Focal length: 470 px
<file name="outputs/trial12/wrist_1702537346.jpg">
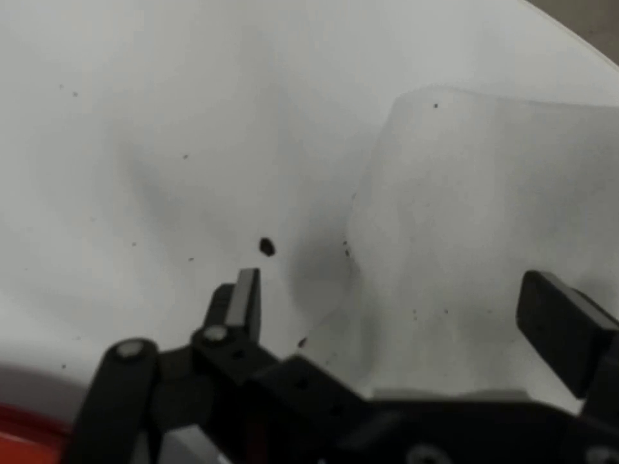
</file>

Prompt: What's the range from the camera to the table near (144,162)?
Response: ~16.7 centimetres

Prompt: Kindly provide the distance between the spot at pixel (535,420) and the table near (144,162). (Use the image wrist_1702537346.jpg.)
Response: ~14.1 centimetres

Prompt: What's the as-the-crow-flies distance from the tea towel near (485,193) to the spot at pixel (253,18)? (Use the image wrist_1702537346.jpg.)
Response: ~10.9 centimetres

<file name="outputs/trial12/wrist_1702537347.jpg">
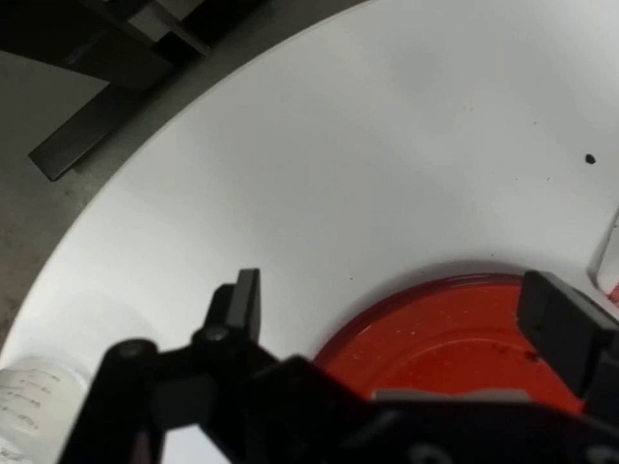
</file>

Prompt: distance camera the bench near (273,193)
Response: ~30.6 centimetres

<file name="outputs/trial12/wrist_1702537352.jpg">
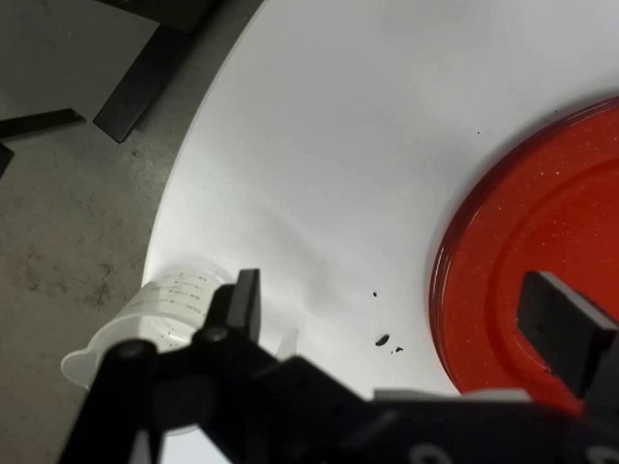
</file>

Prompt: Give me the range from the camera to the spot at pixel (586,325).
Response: ~12.9 centimetres

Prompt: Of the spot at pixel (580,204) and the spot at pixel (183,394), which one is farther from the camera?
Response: The spot at pixel (580,204)

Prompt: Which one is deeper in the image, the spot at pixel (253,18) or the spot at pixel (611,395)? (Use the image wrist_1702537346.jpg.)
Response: The spot at pixel (253,18)

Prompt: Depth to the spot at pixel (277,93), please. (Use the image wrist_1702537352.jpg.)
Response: ~29.9 centimetres

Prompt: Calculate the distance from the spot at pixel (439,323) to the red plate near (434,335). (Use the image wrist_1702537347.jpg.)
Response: ~1.1 centimetres

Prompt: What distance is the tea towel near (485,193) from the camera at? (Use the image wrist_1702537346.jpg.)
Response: ~18.5 centimetres

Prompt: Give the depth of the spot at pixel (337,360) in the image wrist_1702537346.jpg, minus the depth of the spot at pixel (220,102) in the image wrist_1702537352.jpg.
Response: -11.6 centimetres

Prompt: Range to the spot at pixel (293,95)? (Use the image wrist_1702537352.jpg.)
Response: ~30.0 centimetres

